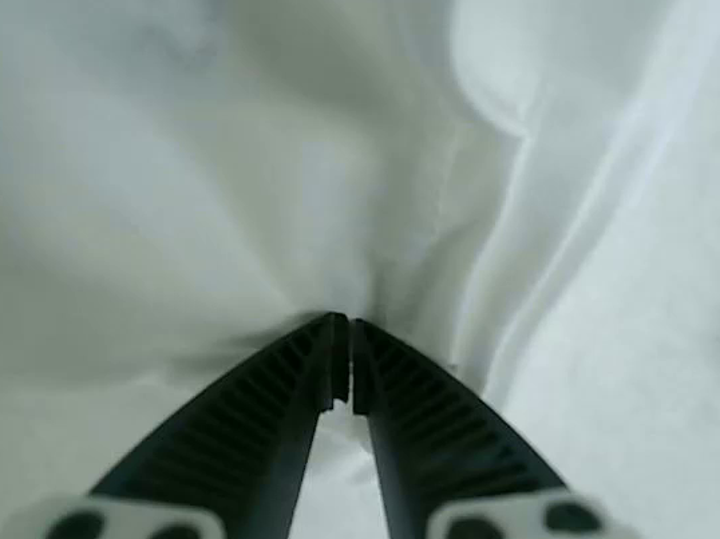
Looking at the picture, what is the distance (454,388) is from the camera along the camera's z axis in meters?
0.107

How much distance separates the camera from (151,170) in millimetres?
117

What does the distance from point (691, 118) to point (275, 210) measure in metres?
0.081

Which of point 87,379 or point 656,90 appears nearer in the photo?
point 656,90

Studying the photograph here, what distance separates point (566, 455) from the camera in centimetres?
13.9

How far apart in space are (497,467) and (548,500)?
1.0 cm

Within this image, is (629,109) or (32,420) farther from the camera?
(32,420)

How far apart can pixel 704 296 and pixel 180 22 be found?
0.115 meters

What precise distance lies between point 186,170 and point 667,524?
0.449 ft

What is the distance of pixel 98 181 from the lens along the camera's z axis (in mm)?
118

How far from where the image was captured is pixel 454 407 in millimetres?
102

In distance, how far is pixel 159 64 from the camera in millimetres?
110

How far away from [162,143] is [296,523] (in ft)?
0.306

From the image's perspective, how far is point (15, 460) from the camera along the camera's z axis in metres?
0.144

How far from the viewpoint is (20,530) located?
0.242 feet

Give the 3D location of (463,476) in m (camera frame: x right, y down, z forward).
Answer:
(0.015, 0.030, 0.087)

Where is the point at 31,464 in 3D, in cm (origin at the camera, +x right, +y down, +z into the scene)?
(-7.6, 4.5, 14.5)

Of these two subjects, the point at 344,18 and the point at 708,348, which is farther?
the point at 708,348

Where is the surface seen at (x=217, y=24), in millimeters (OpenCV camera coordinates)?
(-25, -43, 107)

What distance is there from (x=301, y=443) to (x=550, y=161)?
0.070 metres

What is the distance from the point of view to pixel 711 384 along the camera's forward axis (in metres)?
0.131
